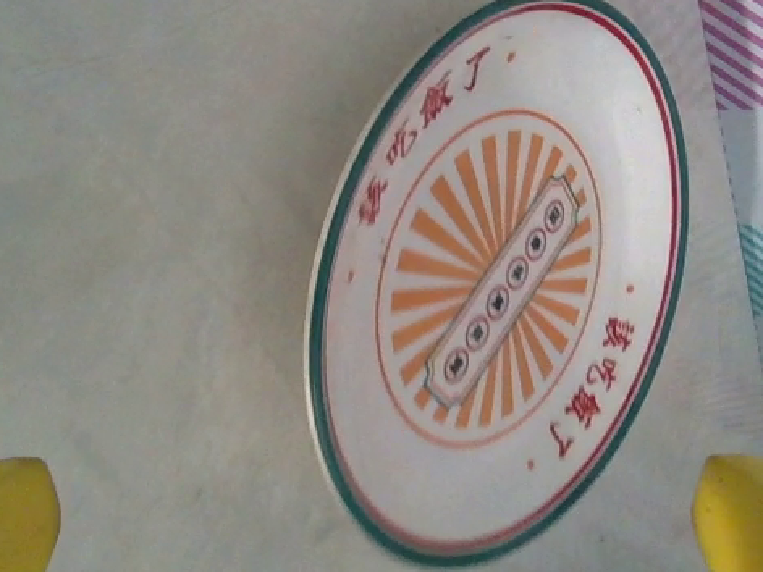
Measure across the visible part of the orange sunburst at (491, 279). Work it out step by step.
Physical size ≈ 11.3 cm
Opposite edges: (479, 432), (504, 135)
Apparent size = √((504 - 479)² + (432 - 135)²) = 298 px
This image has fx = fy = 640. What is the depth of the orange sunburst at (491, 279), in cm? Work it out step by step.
Depth = focal length · physical size / apparent size = 640 · 11.3 / 298 = 24.3 cm
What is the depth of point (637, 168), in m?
0.269
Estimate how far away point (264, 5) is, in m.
0.161
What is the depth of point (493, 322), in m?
0.241
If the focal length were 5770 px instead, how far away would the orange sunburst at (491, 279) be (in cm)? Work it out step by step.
Depth = focal length · physical size / apparent size = 5770 · 11.3 / 298 = 218.8 cm
